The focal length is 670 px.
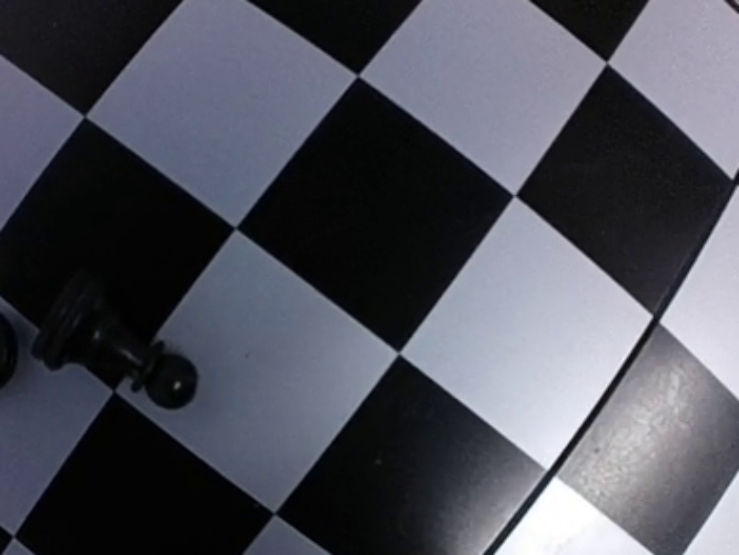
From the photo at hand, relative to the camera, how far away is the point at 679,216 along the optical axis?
111mm

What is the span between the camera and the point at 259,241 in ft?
0.336

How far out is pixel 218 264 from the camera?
0.101 m

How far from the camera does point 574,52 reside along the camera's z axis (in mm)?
111

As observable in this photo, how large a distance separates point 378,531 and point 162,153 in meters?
0.069

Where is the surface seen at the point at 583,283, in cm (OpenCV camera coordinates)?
(3.5, 0.1, 10.7)

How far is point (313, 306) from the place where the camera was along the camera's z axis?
102 mm

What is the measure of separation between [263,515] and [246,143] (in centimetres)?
5.8

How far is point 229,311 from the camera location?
0.331 feet

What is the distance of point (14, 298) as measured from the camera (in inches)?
3.84

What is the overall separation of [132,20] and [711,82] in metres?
0.105

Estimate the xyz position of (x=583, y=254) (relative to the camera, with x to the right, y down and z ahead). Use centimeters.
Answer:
(3.5, -0.4, 10.8)

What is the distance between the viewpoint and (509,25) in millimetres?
110

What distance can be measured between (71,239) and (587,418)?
0.290 feet

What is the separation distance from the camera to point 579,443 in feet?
0.346

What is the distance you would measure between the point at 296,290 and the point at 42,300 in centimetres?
4.1

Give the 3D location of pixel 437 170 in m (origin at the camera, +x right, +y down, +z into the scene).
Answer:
(0.011, -0.017, 0.106)

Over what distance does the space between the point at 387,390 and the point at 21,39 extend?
8.6 centimetres
